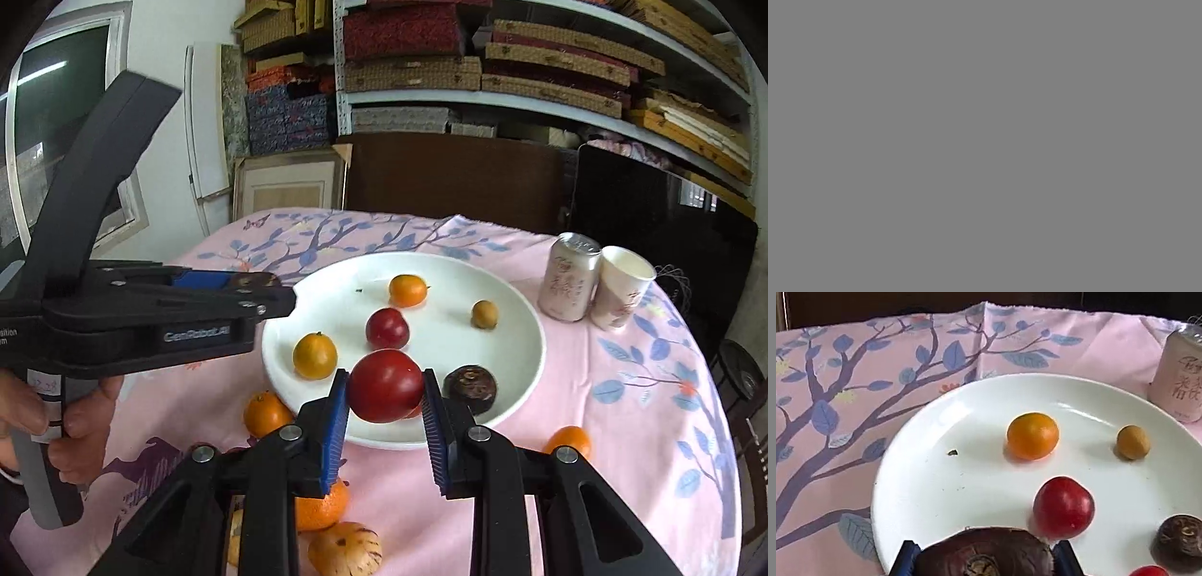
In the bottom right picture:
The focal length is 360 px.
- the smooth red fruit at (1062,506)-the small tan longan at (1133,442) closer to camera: smooth red fruit
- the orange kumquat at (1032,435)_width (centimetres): 4.0
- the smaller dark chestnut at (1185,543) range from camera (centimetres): 20.2
